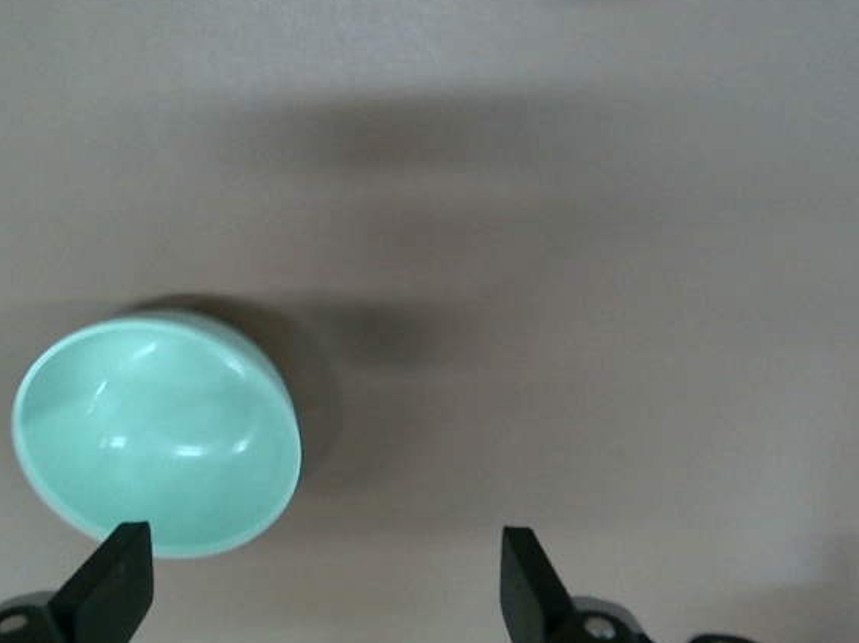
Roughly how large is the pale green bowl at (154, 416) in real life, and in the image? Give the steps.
Real size ≈ 13.6 cm
Edge pixels: (17, 457), (296, 417)
Apparent size = √((296 - 17)² + (457 - 417)²) = 282 px
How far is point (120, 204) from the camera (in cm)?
28.7
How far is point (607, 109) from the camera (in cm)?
26.8
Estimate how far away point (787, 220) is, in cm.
28.9
